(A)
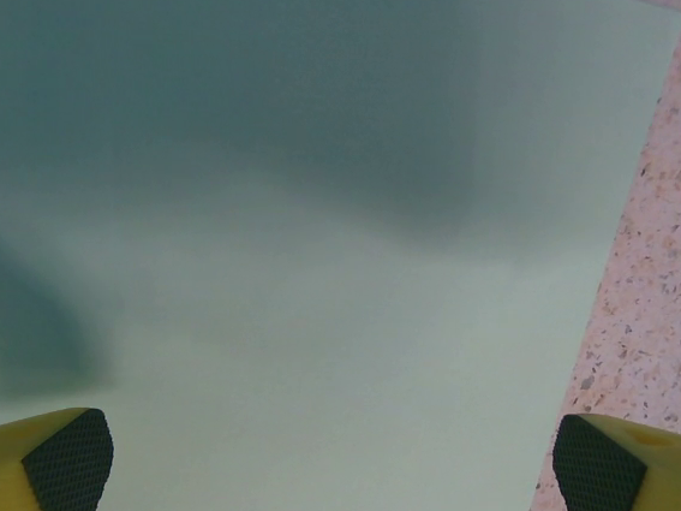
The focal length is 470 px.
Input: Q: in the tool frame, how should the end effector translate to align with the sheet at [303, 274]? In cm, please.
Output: 0.7 left, 2.0 up
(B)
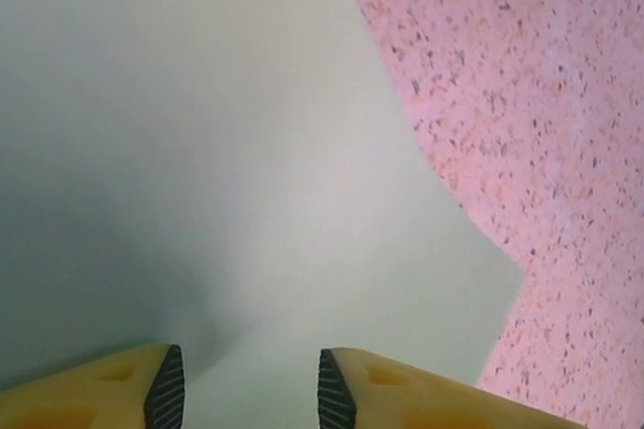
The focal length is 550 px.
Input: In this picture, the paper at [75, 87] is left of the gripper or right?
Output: left
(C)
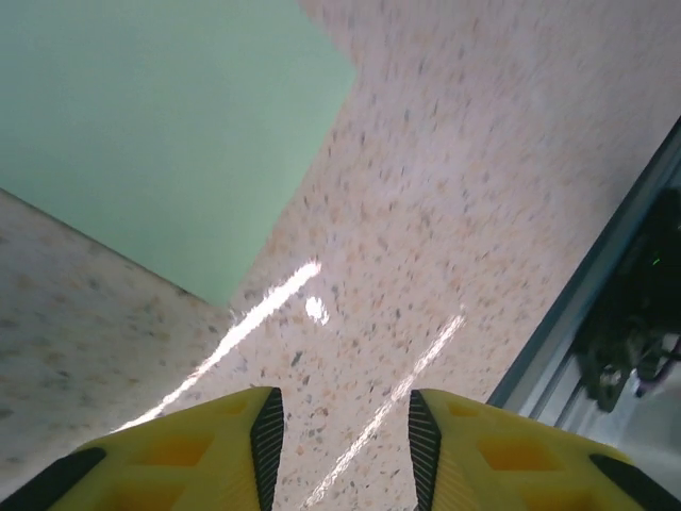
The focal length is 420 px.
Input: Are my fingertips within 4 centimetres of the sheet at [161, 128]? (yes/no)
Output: No
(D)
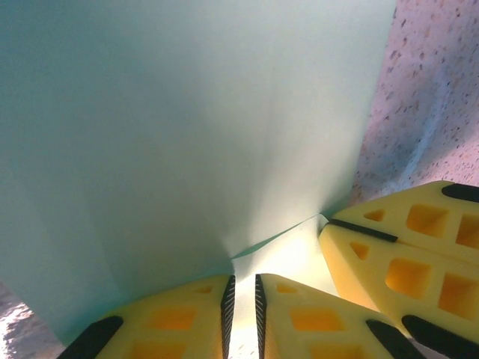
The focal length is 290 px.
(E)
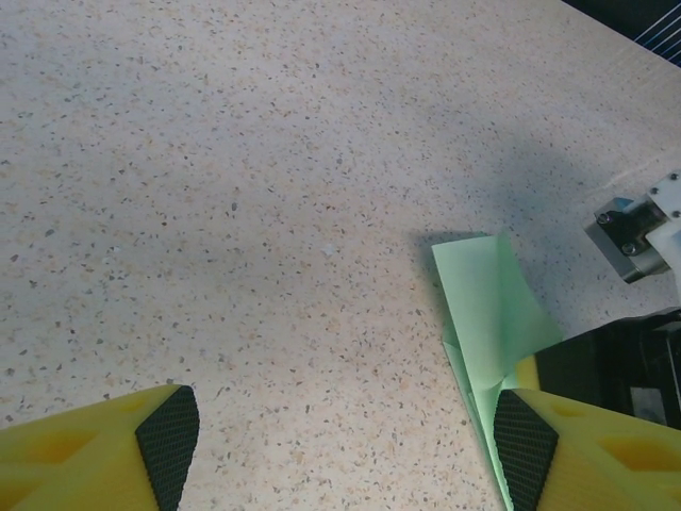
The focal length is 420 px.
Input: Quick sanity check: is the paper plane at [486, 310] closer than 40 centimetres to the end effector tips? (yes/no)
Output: Yes
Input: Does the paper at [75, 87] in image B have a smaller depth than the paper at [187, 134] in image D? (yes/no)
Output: No
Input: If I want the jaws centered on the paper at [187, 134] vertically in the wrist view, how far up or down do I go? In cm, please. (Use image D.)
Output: 5.4 up
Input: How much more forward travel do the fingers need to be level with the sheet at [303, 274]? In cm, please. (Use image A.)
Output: 2.8
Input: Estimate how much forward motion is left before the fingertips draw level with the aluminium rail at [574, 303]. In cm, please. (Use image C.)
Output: 15.7
